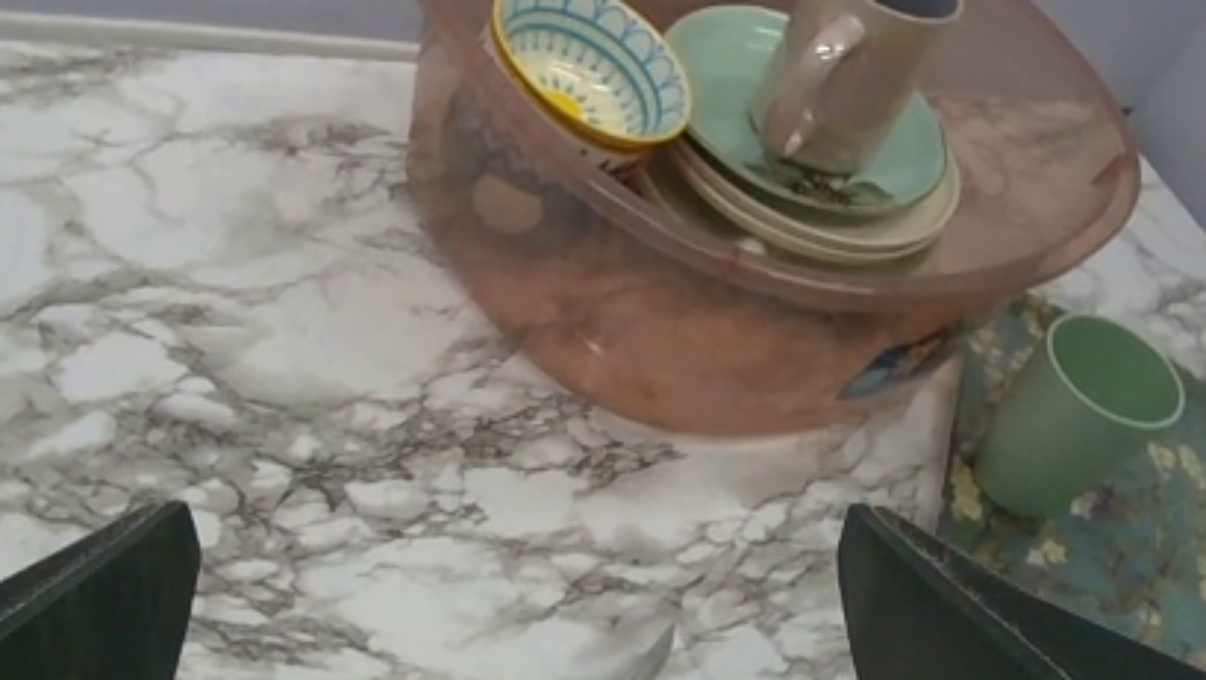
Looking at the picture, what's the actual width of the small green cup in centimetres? 6.6
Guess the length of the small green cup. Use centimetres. 11.9
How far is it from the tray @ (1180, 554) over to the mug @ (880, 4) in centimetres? 37.1
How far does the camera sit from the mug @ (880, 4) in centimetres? 66.8
